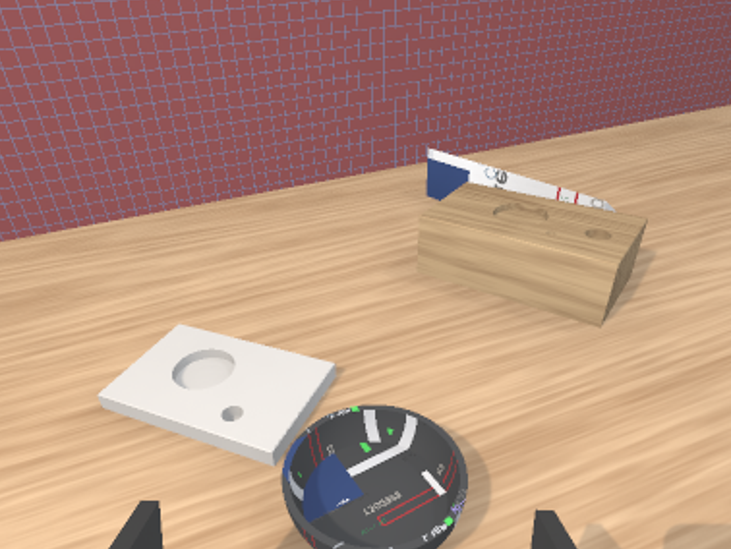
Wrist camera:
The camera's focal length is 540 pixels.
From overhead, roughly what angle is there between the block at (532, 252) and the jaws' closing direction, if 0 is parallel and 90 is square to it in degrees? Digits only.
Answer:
35
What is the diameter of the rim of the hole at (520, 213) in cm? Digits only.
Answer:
3
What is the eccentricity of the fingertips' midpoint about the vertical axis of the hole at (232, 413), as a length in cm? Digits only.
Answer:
10
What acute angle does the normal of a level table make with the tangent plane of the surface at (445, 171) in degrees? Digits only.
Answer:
0
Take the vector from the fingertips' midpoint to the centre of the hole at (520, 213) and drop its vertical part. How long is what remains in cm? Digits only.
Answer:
23
